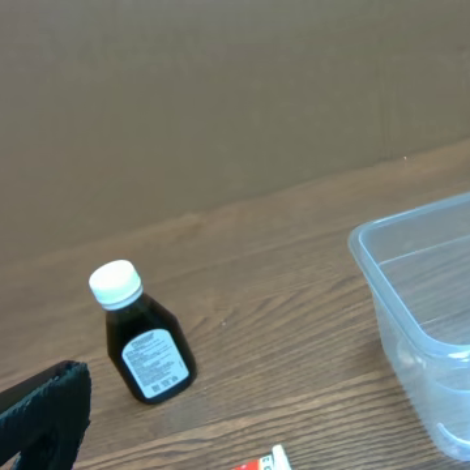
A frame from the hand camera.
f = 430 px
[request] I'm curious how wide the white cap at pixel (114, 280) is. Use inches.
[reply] About 1.2 inches, judging by the image.
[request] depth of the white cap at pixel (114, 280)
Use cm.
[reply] Close to 27.6 centimeters.
